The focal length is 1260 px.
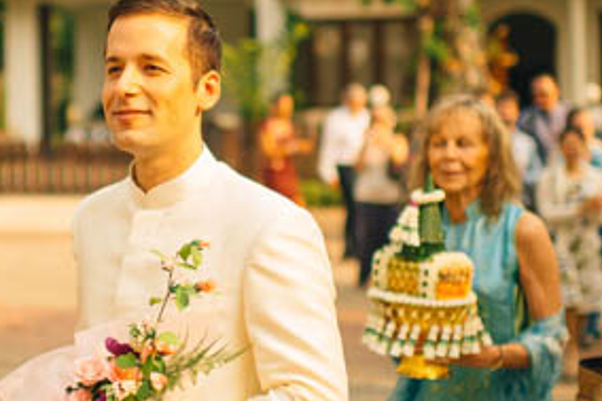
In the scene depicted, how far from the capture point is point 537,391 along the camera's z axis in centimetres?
426

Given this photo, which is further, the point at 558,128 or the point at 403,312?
the point at 558,128

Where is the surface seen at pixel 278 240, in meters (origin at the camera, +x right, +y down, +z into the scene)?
(-0.05, 0.08, 2.58)

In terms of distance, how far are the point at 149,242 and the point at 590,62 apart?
29.1m

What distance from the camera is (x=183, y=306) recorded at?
8.05ft

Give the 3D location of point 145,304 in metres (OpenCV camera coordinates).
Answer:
(-0.33, 0.22, 2.62)

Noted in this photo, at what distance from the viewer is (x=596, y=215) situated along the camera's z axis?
9798mm

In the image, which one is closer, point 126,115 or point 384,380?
point 126,115

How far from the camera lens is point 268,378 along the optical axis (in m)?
2.55

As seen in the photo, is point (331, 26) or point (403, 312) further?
point (331, 26)

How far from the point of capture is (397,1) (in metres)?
22.6

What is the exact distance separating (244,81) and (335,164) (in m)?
13.0

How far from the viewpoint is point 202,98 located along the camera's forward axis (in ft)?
8.92

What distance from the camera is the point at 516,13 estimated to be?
3151 centimetres

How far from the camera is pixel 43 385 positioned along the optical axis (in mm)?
2578

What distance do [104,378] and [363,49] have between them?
27.7 m

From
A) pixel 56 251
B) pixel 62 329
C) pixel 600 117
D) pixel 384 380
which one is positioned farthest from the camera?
pixel 600 117

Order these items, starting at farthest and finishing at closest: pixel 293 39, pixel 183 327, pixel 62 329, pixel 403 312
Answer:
pixel 293 39, pixel 62 329, pixel 403 312, pixel 183 327

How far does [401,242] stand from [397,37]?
26.0 meters

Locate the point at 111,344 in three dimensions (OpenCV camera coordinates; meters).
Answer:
(-0.37, 0.28, 2.47)

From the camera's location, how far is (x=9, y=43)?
33.1m

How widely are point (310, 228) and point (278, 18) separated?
91.9ft

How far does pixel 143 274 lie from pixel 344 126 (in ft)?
39.9
